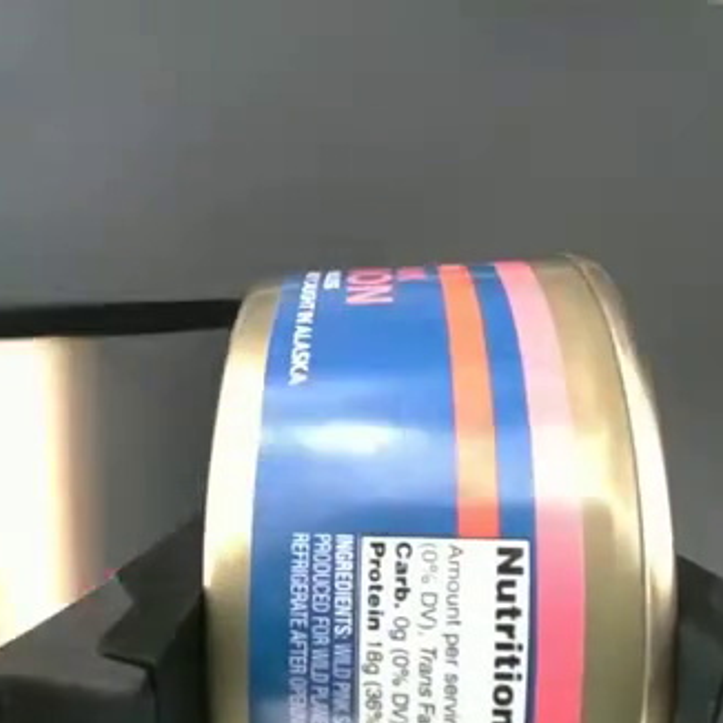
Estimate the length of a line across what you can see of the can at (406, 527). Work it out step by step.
Physical size ≈ 4.6 cm
Endpoints: (207, 527), (670, 527)
Size in pixels = 670 − 207 = 463 px
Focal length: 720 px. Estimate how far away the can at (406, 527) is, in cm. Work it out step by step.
Depth = focal length × physical size / size in pixels = 720 × 4.6 / 463 = 7.2 cm
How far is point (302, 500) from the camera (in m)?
0.073
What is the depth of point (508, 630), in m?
0.069
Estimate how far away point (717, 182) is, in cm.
23.4
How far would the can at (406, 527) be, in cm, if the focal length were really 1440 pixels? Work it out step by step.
Depth = focal length × physical size / size in pixels = 1440 × 4.6 / 463 = 14.3 cm
